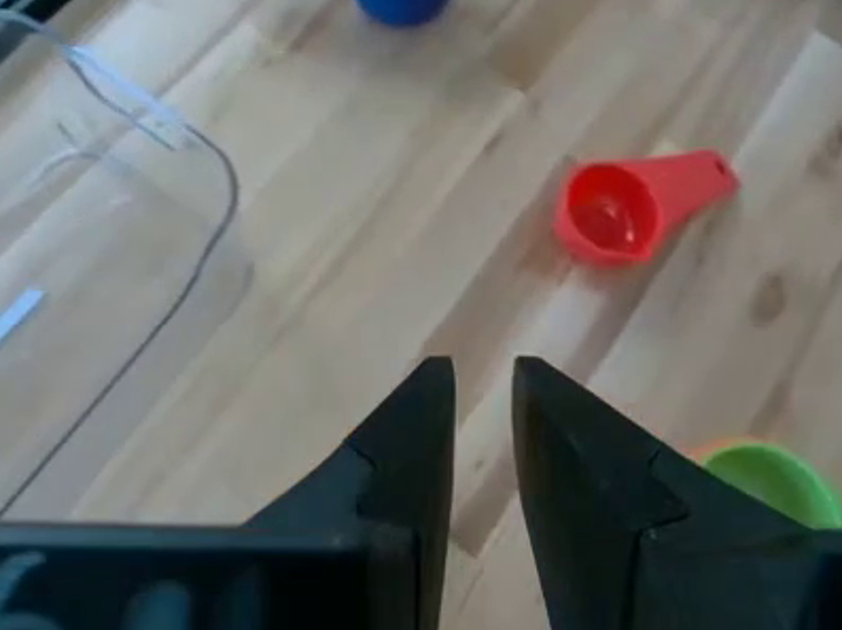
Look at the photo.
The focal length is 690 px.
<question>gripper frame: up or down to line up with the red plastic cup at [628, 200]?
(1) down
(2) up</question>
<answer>1</answer>
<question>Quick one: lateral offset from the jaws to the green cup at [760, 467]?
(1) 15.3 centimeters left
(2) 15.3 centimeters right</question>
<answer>2</answer>
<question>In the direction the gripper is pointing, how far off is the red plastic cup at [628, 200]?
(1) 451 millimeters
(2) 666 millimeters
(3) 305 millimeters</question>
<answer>3</answer>
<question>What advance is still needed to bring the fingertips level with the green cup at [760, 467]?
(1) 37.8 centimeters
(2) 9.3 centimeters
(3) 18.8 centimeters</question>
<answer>3</answer>
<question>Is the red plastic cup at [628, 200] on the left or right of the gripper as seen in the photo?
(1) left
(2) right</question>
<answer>2</answer>
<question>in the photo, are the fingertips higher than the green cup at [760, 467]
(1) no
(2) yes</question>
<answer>2</answer>
